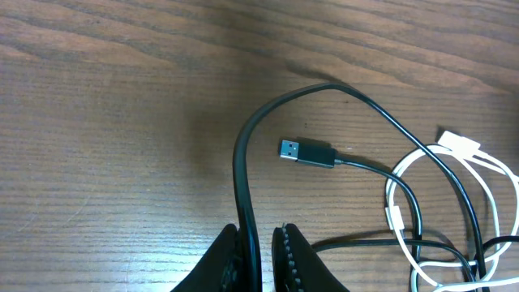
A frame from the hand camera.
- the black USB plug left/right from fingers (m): right by 0.033
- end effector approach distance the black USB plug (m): 0.097
